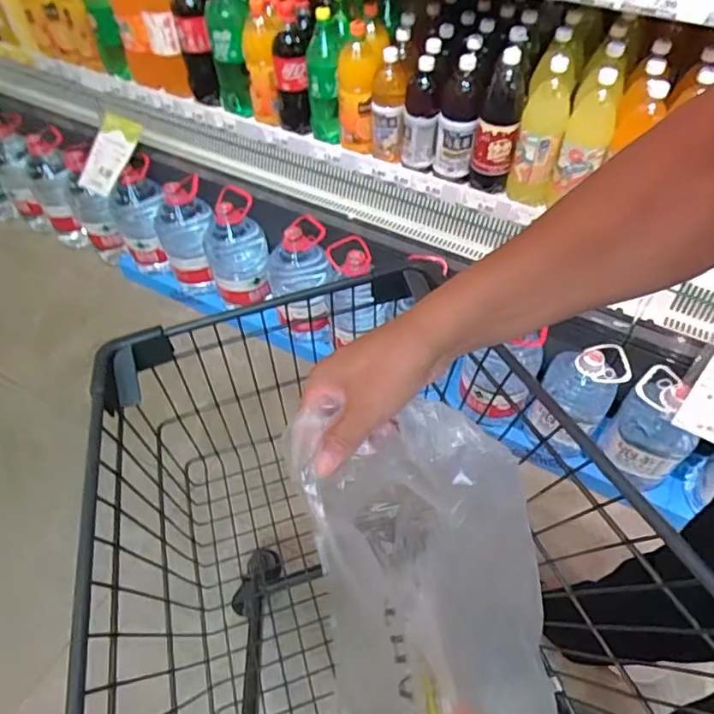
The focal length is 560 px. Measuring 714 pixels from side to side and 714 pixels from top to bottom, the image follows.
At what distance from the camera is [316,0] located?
1.28 m

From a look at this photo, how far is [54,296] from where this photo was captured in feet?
5.05

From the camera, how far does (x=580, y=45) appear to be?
1087mm

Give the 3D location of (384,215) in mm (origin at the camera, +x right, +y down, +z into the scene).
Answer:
(64, -326, 1289)

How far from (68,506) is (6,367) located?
1.217 feet

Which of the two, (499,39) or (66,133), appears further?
(66,133)

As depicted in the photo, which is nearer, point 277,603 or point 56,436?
point 277,603

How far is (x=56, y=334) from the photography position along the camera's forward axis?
143.6 centimetres

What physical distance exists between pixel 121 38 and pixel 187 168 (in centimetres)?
40.9

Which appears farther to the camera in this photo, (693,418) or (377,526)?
(693,418)

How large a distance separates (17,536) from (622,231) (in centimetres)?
143.8

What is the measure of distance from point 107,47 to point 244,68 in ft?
1.59

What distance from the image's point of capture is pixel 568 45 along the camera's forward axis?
106.3 cm

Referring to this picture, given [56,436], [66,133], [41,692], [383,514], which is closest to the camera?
[383,514]

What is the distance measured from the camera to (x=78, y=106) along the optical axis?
1636 millimetres

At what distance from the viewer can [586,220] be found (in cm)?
34.3

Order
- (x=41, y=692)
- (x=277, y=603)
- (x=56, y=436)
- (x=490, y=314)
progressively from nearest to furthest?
(x=490, y=314) → (x=277, y=603) → (x=41, y=692) → (x=56, y=436)

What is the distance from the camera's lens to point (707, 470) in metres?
1.10

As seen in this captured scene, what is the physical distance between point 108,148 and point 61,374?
577 mm

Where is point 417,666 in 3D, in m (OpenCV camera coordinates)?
(0.046, 0.235, 0.424)

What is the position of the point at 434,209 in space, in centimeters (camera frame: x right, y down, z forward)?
(17.2, -32.7, 124.0)

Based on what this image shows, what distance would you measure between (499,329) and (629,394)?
32.26 inches

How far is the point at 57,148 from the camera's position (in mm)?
1531
